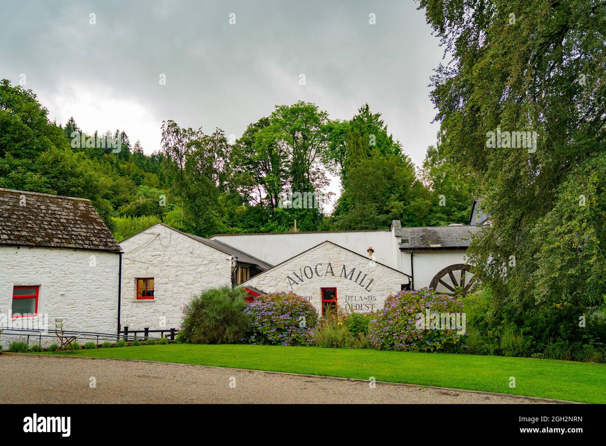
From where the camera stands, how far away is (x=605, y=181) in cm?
902

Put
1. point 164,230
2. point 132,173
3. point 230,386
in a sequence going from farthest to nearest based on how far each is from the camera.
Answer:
point 132,173 > point 164,230 > point 230,386

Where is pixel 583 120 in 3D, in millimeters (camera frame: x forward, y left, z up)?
(10734, -6487, 2369)

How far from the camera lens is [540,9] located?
33.4 feet

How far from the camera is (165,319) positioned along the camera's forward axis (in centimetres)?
2161

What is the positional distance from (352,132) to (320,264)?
82.0 feet

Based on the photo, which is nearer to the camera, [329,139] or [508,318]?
[508,318]

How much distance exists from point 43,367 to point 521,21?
13.3 metres

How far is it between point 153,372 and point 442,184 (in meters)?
37.4

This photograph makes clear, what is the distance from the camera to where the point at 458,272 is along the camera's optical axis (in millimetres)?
23906

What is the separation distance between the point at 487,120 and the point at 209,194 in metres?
26.9

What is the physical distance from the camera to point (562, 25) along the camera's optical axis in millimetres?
10680

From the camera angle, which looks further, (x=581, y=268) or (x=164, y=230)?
(x=164, y=230)

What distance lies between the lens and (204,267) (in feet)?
71.5

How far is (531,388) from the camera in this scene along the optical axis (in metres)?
7.99

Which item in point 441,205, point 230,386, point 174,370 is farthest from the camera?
point 441,205

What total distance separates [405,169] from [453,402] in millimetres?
35012

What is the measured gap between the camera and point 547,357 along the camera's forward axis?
13039mm

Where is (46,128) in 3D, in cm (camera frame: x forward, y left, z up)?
(2994, 1650, 607)

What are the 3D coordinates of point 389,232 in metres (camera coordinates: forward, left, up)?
(27.33, -5.06, -0.58)

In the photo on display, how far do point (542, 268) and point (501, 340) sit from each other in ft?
15.5

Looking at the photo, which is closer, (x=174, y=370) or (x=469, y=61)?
(x=174, y=370)
